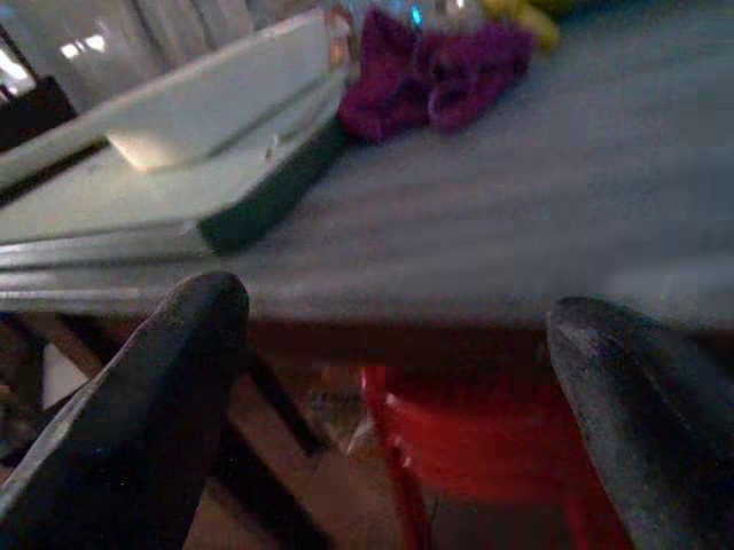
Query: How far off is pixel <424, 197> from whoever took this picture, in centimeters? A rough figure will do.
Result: Depth: 22 cm.
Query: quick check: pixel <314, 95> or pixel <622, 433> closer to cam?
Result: Pretty sure it's pixel <622, 433>.
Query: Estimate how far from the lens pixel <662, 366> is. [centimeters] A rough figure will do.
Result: 6 cm, roughly.
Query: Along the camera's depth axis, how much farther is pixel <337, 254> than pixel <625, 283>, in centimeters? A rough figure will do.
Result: Pixel <337, 254> is farther by 7 cm.
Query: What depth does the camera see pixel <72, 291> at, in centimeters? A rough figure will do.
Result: It's roughly 28 cm from the lens.
